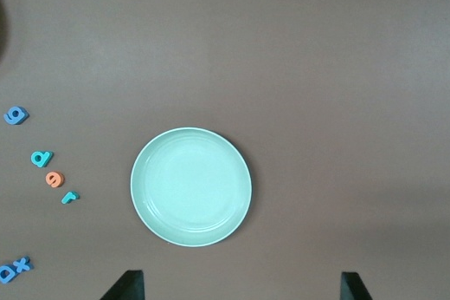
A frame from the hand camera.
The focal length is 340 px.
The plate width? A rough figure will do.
20 cm
